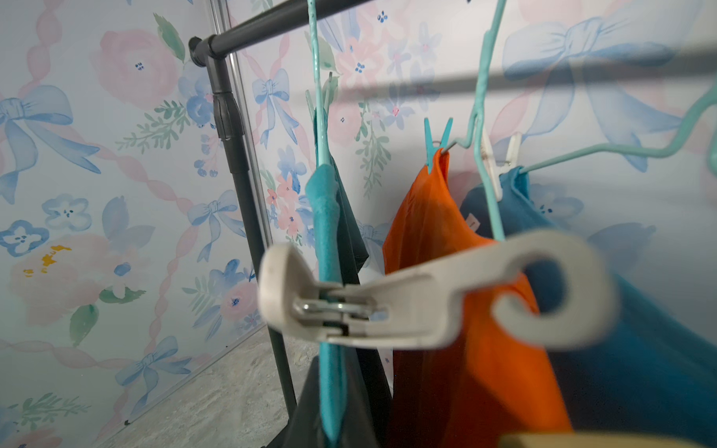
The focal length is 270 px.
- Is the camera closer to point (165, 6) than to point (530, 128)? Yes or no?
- No
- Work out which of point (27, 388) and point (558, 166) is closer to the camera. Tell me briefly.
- Point (558, 166) is nearer the lens.
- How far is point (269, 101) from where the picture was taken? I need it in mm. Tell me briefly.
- 631 millimeters from the camera.
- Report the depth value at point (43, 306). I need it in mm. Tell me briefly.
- Roughly 472 millimeters from the viewpoint.
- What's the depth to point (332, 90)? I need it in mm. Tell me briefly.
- I'd say 502 millimeters.
